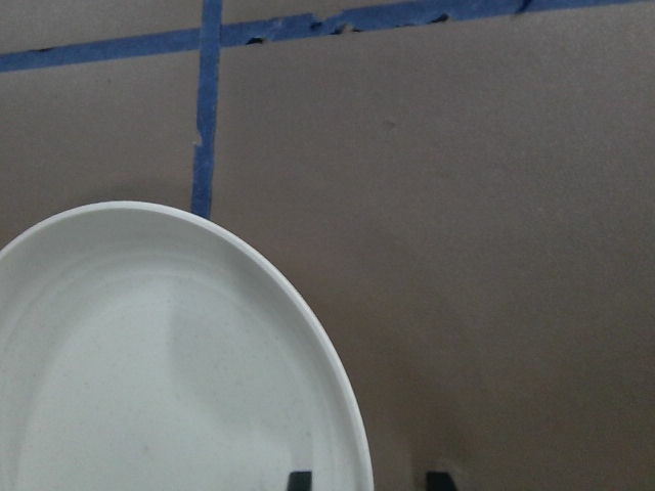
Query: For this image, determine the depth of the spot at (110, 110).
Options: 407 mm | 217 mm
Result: 217 mm
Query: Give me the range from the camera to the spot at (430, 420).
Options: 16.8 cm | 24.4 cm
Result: 16.8 cm
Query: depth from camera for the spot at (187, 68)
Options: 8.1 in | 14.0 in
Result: 8.1 in
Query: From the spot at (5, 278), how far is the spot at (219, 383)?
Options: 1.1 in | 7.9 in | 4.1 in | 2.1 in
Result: 4.1 in
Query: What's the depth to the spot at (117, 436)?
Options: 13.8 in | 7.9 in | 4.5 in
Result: 7.9 in
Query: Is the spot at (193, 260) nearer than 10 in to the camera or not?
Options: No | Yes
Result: Yes
